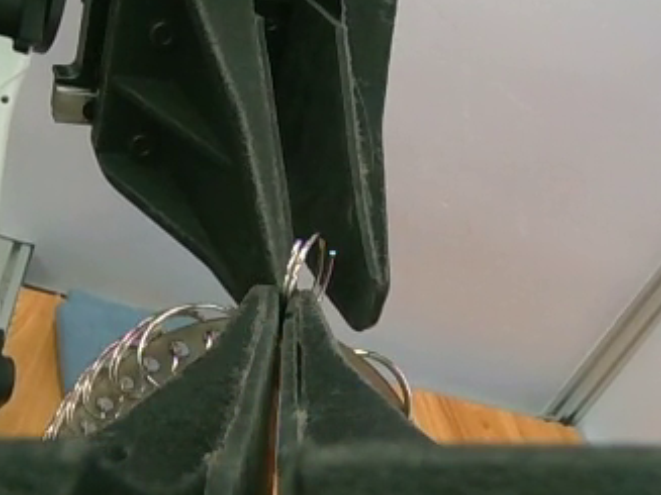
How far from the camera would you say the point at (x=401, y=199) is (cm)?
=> 87.2cm.
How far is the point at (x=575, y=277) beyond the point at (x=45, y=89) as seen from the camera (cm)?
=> 23.7cm.
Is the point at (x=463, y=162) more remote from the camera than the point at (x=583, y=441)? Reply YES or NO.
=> NO.
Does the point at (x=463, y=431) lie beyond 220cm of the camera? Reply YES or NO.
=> NO.
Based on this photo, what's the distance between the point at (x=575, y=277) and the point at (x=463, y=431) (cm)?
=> 23.3cm.
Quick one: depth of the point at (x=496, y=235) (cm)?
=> 91.8cm.
